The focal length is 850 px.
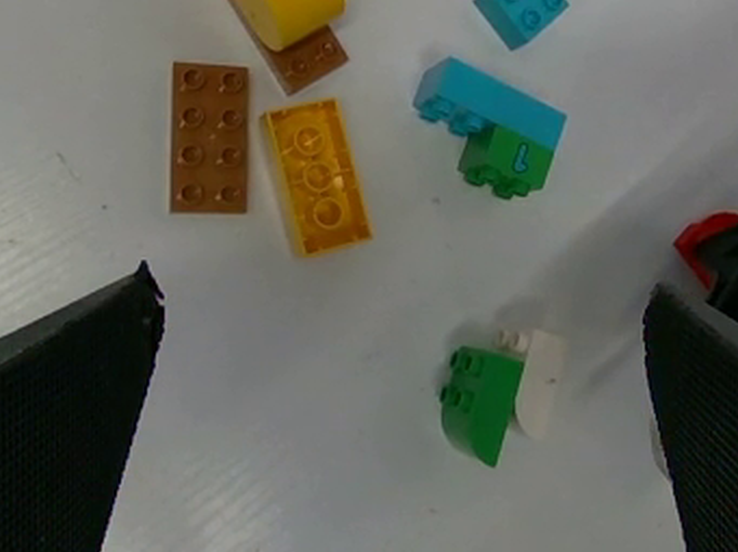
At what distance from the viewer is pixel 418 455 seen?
1.296 feet

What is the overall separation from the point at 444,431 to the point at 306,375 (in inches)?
2.79

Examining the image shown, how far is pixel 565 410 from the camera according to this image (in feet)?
1.37

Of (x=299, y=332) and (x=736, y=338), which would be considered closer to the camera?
(x=736, y=338)

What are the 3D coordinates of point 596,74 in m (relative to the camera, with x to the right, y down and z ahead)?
(0.117, -0.104, 0.423)

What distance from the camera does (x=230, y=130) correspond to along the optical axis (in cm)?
36.1

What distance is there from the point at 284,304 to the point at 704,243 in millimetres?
215

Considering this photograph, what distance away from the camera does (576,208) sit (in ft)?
1.38

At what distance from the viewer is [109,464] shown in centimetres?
13.5

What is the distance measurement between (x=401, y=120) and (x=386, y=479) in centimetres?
16.3

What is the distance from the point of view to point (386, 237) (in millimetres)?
390

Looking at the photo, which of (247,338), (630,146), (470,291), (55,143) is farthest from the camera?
(630,146)

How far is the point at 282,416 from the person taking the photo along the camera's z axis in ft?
1.24

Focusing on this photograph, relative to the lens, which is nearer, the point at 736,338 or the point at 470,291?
the point at 736,338

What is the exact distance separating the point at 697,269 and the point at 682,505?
1.099ft

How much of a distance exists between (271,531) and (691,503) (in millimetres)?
278

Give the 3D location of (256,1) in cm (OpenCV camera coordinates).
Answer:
(-4.5, -11.1, 33.7)

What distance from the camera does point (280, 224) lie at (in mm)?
375

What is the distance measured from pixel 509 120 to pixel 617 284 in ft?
0.36

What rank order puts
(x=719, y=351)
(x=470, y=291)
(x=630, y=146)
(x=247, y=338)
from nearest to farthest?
(x=719, y=351), (x=247, y=338), (x=470, y=291), (x=630, y=146)

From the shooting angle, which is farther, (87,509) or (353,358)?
(353,358)

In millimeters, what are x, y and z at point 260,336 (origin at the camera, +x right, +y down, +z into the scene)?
(-46, 25, 373)

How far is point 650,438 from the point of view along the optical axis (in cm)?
43.2
